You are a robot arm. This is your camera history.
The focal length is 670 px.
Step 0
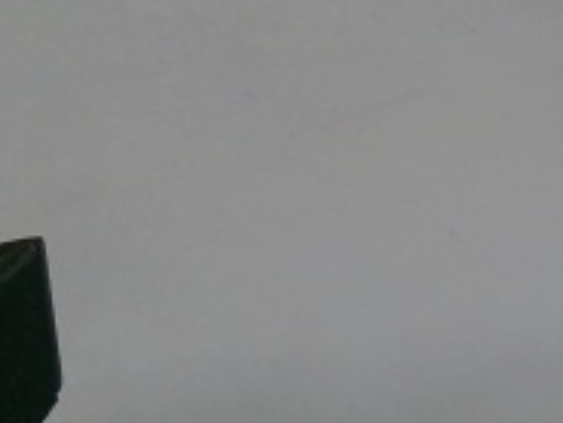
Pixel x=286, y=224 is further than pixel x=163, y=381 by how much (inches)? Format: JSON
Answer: {"result_in": 1.7}
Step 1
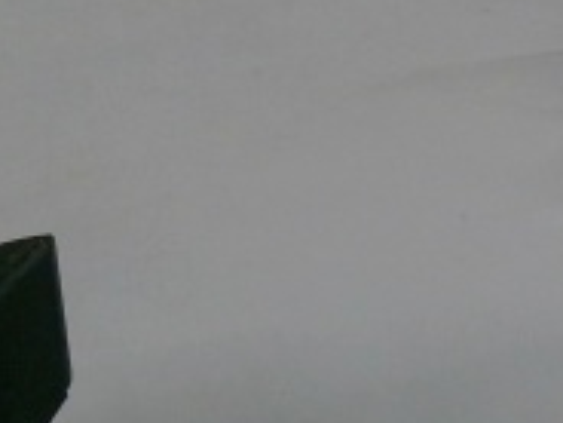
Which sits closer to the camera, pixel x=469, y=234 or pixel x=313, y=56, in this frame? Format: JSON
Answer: {"result": "pixel x=469, y=234"}
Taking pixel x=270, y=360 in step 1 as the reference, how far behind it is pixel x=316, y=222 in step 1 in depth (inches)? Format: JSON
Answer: {"result_in": 1.4}
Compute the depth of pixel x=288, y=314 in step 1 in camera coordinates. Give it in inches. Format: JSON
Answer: {"result_in": 7.8}
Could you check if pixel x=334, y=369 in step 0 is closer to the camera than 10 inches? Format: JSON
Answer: {"result": true}
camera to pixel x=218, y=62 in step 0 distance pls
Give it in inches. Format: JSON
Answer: {"result_in": 11.9}
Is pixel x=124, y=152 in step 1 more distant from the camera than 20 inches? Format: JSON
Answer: {"result": false}
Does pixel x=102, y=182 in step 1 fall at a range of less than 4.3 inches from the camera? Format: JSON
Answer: {"result": false}
